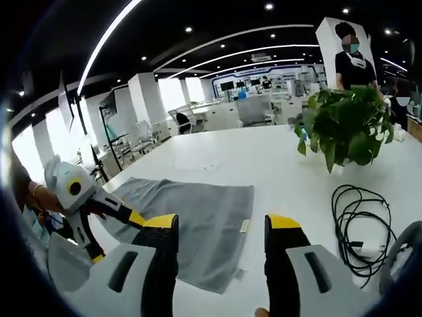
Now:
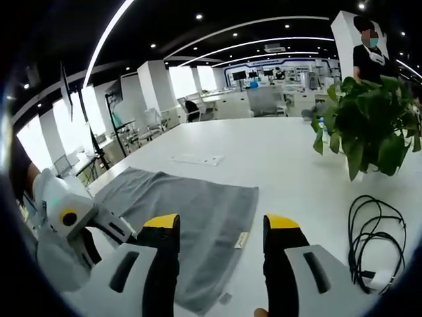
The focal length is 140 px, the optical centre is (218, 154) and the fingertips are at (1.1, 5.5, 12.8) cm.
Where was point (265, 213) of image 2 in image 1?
[266, 213]
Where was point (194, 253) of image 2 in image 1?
[207, 240]
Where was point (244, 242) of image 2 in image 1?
[247, 227]
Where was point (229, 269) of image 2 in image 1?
[238, 249]
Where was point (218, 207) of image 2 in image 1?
[222, 203]
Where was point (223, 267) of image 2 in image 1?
[233, 249]
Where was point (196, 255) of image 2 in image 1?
[208, 242]
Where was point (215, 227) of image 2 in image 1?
[221, 219]
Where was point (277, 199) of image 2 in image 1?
[269, 193]
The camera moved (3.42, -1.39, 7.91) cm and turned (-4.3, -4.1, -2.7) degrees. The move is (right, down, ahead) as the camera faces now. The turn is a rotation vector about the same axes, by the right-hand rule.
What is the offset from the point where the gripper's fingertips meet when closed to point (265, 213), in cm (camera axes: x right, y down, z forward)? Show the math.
Match in image 1: (266, 213)
Lens distortion: too large to triangulate
Estimated depth ≈ 28.3 cm
Right of the camera ≈ 10.7 cm
Down from the camera ≈ 13.5 cm
Offset = (right, down, depth) - fingertips = (10.7, 13.5, 28.3) - (1.1, 5.5, 12.8) = (9.6, 8.0, 15.5) cm
Is that point where the fingertips would close? no
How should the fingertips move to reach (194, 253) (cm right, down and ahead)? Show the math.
Match in image 1: (207, 240)
Lens distortion: too large to triangulate
Estimated depth ≈ 22.9 cm
Right of the camera ≈ -4.7 cm
Down from the camera ≈ 20.1 cm
Offset = (right, down, depth) - fingertips = (-4.7, 20.1, 22.9) - (1.1, 5.5, 12.8) = (-5.8, 14.6, 10.1) cm
Is that point where the fingertips would close? no
